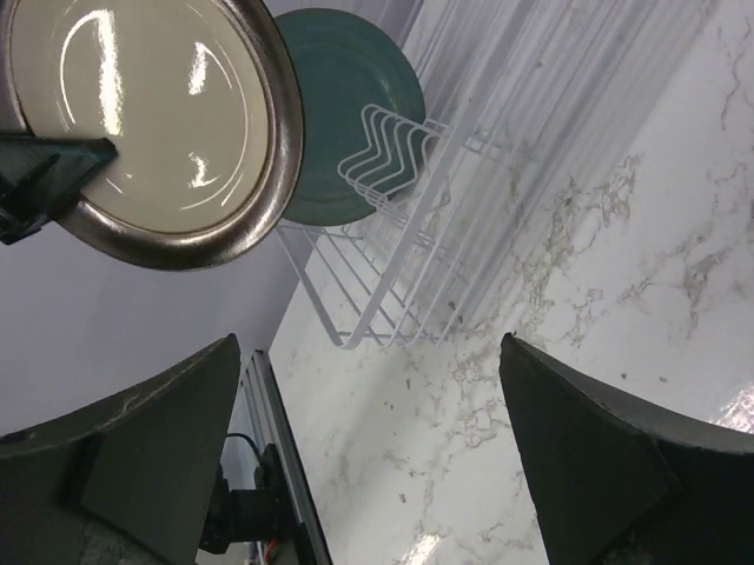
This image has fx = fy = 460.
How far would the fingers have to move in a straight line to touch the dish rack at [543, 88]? 34cm.
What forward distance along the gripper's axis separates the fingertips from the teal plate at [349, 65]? 40cm.
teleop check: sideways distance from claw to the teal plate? 2cm to the left.
